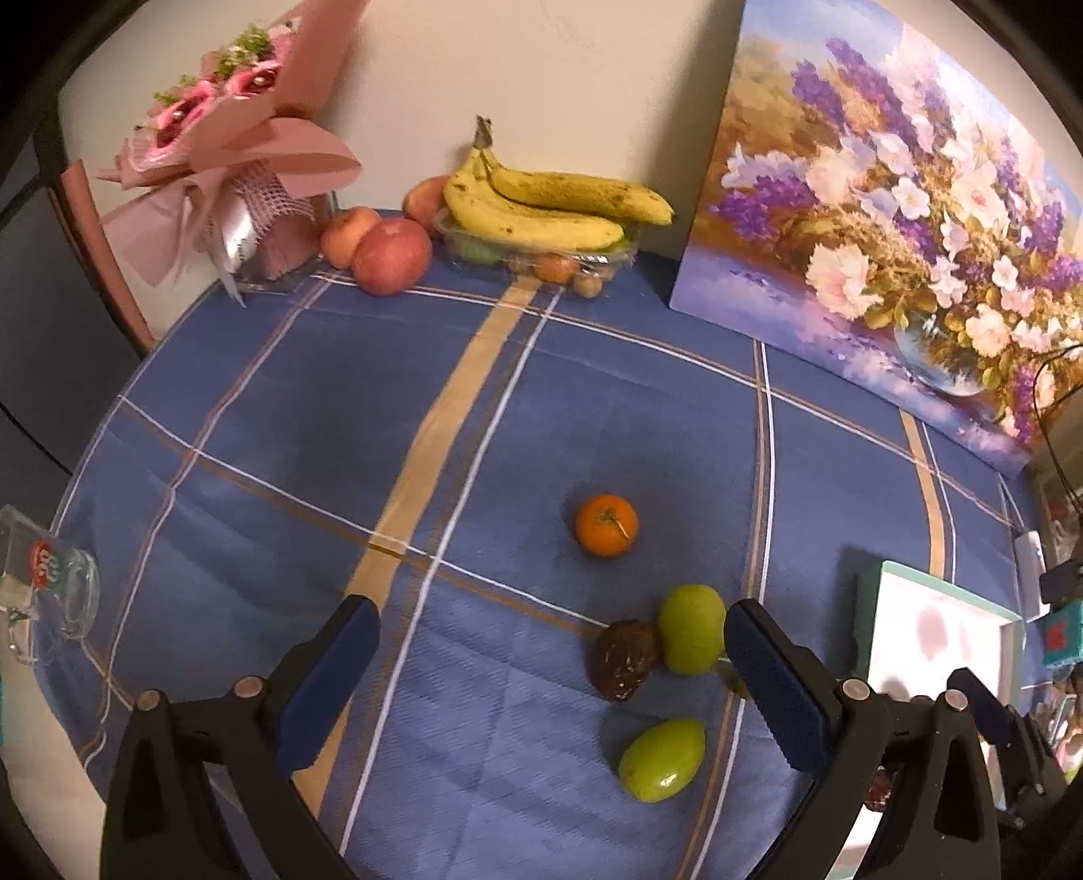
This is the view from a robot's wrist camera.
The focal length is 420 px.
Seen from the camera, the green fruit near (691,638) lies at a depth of 19.3 cm.
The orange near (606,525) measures 3.7 cm across.
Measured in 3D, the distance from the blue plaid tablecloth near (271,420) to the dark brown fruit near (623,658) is 29.6 cm.
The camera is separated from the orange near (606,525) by 22.5 cm.
